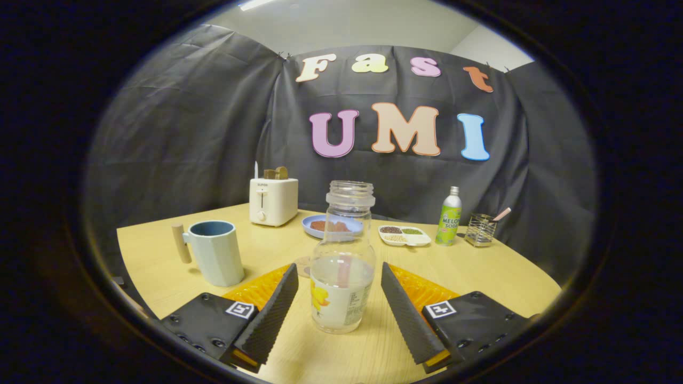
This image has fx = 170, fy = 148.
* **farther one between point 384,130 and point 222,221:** Point 384,130
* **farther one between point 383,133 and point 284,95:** Point 284,95
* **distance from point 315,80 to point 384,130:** 26.1 in
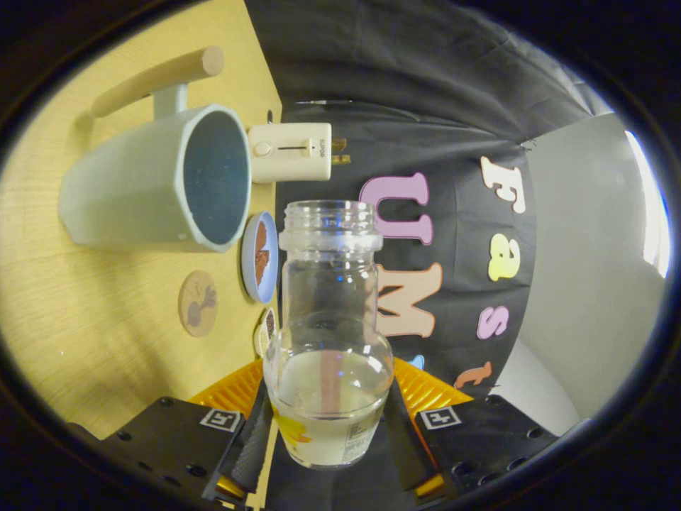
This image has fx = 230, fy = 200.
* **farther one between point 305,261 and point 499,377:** Point 499,377
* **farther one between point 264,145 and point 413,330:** Point 413,330
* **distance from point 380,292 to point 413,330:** 10.3 in
